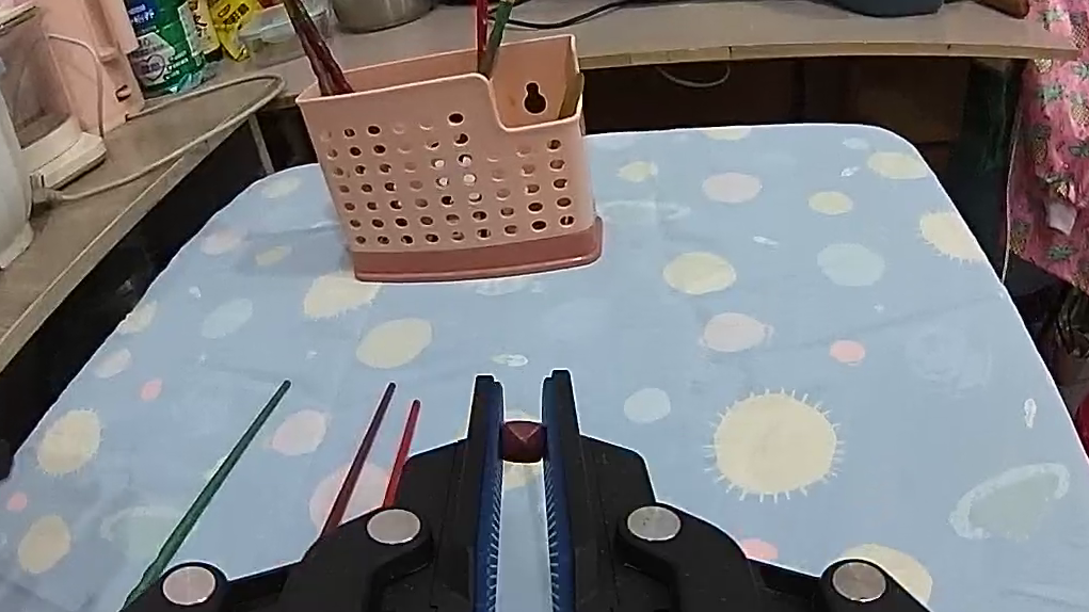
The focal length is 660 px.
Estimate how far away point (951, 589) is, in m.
0.207
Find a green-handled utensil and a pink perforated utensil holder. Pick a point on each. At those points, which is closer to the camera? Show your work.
Green-handled utensil: at (175, 541), depth ≈ 30.2 cm
Pink perforated utensil holder: at (453, 175), depth ≈ 43.0 cm
Comparison: 30.2 < 43.0
Answer: green-handled utensil
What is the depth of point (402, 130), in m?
0.418
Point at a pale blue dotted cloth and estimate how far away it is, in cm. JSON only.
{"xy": [790, 324], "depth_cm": 36.5}
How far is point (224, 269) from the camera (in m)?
0.538
